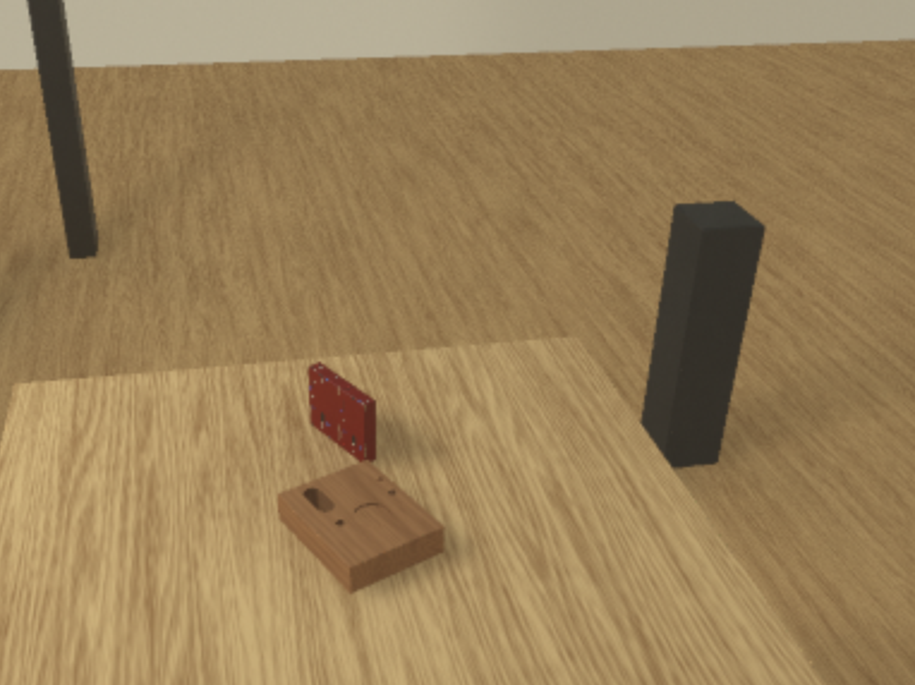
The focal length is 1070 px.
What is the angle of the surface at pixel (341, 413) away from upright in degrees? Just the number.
0
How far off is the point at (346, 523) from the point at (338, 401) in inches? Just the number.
6.9
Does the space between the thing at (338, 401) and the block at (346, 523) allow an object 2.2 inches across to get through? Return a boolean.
false
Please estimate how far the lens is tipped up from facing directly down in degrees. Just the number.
62
